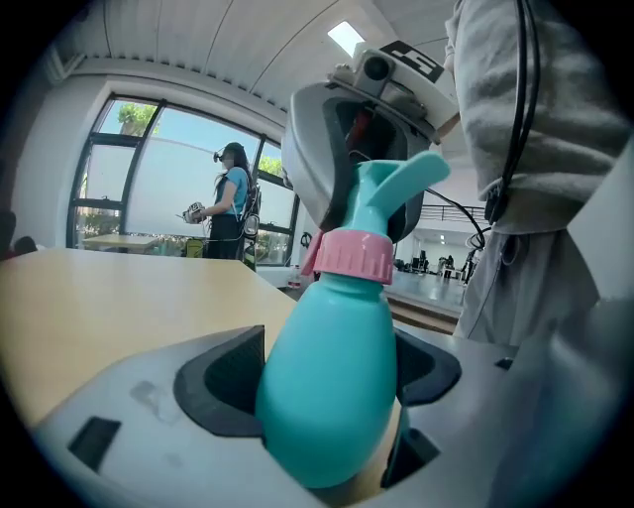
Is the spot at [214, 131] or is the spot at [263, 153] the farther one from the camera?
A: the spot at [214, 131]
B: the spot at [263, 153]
B
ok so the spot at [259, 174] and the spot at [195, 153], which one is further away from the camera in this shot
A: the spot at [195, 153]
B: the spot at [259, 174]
B
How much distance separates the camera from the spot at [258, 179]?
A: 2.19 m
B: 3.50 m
A
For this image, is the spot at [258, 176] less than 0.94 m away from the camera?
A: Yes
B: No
B
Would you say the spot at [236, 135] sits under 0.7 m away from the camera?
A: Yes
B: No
B
